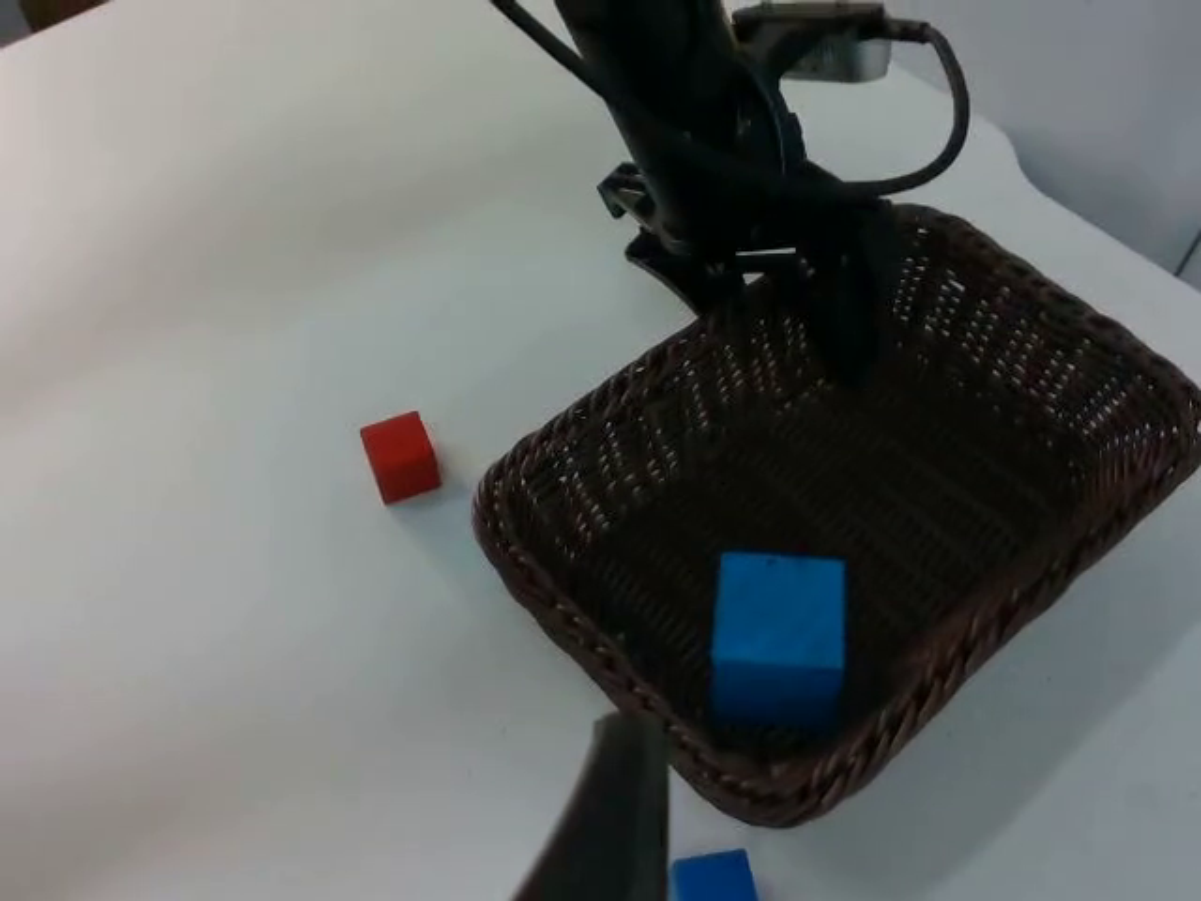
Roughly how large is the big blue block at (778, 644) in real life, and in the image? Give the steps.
Actual span ≈ 7.0 cm
Opposite edges: (774, 723), (783, 556)
Span in pixels = √((783 - 774)² + (723 - 556)²) = 167 px
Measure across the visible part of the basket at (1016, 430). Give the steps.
Actual span ≈ 19.4 cm
Opposite edges: (692, 323), (1000, 647)
Span in pixels = √((1000 - 692)² + (647 - 323)²) = 447 px
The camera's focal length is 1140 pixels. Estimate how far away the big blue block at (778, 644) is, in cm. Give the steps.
Depth = focal length × actual span / span in pixels = 1140 × 7.0 / 167 = 47.8 cm
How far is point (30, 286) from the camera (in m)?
0.633
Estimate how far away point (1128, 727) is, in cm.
49.6
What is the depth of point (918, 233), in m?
0.573
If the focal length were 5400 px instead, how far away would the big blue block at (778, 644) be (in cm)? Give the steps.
Depth = focal length × actual span / span in pixels = 5400 × 7.0 / 167 = 226.3 cm
